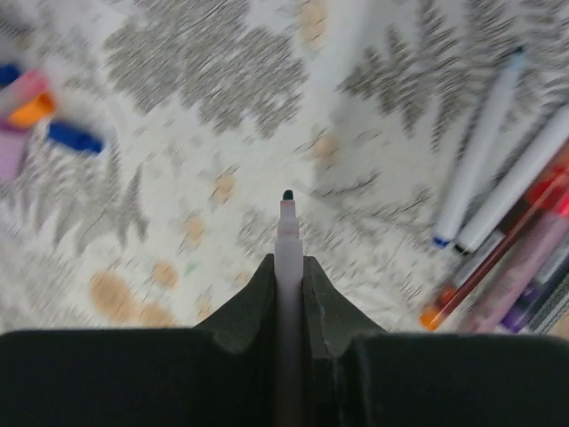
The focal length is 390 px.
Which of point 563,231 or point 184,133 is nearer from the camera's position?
point 563,231

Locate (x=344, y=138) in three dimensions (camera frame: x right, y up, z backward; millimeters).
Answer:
(29, 36, -183)

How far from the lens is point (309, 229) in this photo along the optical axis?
7.97 inches

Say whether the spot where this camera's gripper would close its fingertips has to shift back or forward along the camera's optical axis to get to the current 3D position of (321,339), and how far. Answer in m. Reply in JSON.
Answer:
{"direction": "back", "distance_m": 0.076}

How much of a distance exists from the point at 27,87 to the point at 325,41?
0.195 m

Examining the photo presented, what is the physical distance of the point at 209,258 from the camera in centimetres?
23.3

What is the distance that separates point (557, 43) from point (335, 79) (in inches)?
3.44

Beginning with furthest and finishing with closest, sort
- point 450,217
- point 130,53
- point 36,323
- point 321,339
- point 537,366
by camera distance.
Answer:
point 36,323 → point 130,53 → point 450,217 → point 321,339 → point 537,366

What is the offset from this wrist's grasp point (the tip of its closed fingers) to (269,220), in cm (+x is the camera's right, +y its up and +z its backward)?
(-1.1, 1.6, -6.1)

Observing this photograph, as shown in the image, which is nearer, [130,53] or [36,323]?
[130,53]

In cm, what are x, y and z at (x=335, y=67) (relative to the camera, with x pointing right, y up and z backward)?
(2.3, 6.7, -17.5)

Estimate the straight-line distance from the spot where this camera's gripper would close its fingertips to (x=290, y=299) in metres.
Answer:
0.039

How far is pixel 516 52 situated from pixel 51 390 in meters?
0.176

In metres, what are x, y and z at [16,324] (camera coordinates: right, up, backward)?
(-0.229, -0.095, -0.330)

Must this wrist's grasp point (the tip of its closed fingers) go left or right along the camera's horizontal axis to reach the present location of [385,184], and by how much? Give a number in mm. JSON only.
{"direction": "right", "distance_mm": 45}

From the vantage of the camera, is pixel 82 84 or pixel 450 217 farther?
pixel 82 84

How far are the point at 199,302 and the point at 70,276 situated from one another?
0.366ft

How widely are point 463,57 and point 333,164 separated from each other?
0.234 feet

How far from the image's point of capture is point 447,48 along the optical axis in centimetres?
15.7

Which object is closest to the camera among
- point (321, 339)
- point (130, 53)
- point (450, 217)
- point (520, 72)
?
point (321, 339)

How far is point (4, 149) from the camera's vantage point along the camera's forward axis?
9.91 inches

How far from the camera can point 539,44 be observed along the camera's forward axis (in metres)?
0.145

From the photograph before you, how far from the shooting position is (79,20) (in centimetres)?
22.0

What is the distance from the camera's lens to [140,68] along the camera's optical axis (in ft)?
0.701

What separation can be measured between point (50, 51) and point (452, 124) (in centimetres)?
23.3

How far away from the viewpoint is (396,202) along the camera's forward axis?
0.182 meters

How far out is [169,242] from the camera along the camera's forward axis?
241 mm
